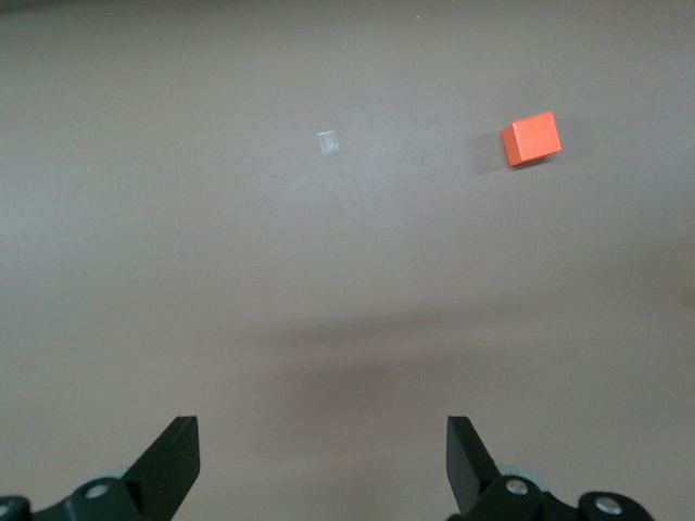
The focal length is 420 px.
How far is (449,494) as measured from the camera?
59.7 cm

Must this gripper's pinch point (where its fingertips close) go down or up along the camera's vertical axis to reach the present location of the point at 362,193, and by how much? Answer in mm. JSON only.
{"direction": "up", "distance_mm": 159}

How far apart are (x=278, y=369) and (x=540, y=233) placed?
405mm

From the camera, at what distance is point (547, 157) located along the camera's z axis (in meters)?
0.55

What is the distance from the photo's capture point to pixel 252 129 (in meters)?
0.57

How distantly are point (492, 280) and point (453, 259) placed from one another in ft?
0.20

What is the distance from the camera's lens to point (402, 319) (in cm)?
58.1

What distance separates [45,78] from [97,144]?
0.12 m

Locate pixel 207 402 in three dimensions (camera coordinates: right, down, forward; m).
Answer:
(-0.207, 0.198, 0.606)

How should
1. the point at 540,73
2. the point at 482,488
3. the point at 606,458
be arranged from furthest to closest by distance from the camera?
the point at 606,458 → the point at 540,73 → the point at 482,488

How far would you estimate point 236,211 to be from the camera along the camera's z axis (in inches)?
22.87

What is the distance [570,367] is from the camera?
573 mm

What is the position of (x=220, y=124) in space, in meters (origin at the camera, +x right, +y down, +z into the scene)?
(-0.177, -0.193, 0.572)

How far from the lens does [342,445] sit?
600 millimetres

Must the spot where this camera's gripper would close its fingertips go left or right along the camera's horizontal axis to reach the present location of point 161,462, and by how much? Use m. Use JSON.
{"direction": "left", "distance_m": 0.044}

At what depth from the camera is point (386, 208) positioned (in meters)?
0.57

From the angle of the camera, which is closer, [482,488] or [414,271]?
[482,488]

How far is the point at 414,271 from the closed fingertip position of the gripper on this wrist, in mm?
425

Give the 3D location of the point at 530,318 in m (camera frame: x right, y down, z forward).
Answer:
(0.244, 0.073, 0.571)

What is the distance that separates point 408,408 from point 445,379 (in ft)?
0.22

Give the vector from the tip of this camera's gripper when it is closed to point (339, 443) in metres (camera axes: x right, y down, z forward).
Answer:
(-0.006, 0.193, 0.436)

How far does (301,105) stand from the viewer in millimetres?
564

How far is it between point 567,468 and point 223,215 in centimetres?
59.7

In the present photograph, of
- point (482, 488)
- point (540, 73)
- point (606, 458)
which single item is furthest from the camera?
point (606, 458)

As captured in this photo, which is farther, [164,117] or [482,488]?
[164,117]

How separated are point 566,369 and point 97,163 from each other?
2.336ft

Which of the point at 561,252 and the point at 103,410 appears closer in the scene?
the point at 561,252
